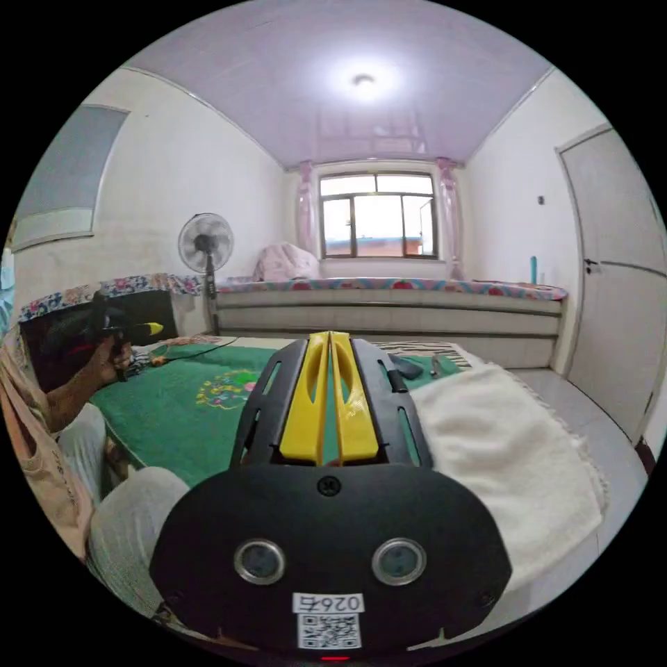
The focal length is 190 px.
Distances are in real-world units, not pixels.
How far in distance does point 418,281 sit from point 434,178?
3.137m

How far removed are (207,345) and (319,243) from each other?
2.983 m

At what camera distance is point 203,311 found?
1817 millimetres

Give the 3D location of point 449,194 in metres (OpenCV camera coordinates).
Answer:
(2.006, -2.490, 2.507)

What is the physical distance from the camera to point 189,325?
5.392 ft

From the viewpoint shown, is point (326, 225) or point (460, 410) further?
point (326, 225)

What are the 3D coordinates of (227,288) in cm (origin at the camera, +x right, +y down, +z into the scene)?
(-109.3, -49.9, 177.5)

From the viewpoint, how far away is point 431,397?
465mm

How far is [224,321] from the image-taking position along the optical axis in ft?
6.235

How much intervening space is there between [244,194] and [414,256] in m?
2.992

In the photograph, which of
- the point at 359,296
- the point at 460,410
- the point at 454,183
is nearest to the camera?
the point at 460,410

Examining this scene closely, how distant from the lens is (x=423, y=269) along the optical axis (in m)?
3.094

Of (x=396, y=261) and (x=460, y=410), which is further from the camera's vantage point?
(x=396, y=261)

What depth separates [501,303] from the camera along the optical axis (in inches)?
49.62

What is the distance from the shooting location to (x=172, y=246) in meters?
1.321

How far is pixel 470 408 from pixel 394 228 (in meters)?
3.622

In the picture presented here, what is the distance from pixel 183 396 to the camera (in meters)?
0.535

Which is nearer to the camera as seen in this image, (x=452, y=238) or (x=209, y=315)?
(x=209, y=315)

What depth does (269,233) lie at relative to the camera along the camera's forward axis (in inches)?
111.11

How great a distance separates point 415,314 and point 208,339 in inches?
61.34

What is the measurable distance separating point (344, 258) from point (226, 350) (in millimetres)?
3083

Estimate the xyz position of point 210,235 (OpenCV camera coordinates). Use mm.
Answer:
(-991, -812, 1248)

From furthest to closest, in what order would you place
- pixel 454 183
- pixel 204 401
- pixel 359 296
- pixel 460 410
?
pixel 454 183
pixel 359 296
pixel 204 401
pixel 460 410
